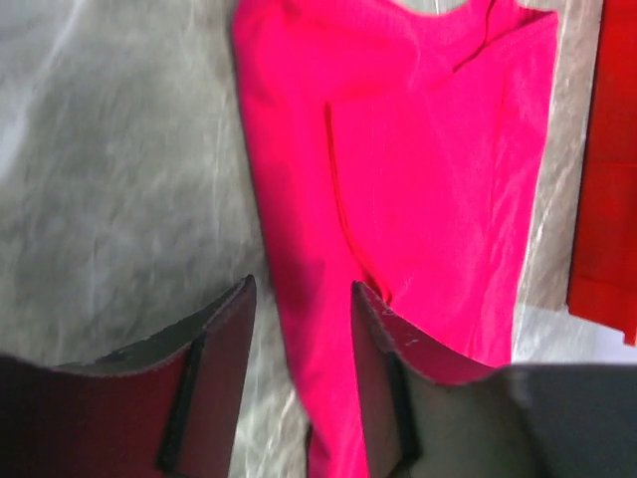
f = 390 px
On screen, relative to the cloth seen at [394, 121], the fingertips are lower.
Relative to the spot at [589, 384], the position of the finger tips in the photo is higher.
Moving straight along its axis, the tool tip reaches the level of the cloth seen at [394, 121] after 3.1 in.
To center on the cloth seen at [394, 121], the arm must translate right.
